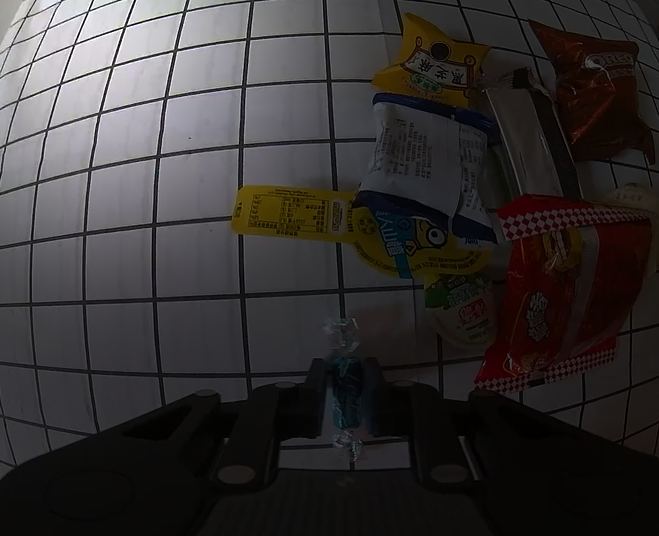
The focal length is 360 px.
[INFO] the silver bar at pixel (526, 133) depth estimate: 16.2 cm
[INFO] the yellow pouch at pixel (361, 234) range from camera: 15.5 cm
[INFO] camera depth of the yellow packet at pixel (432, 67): 16.3 cm
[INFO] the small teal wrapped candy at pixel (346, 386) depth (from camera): 14.0 cm
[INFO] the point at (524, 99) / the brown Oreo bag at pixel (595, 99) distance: 4.9 cm
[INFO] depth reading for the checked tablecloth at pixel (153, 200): 17.3 cm
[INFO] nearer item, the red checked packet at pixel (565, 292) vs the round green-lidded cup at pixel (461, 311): the red checked packet
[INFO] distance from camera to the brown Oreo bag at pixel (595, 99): 15.3 cm
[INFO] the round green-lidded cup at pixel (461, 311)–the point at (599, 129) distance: 14.3 cm
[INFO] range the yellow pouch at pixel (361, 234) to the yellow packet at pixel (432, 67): 9.9 cm
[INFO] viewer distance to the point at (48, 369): 16.2 cm
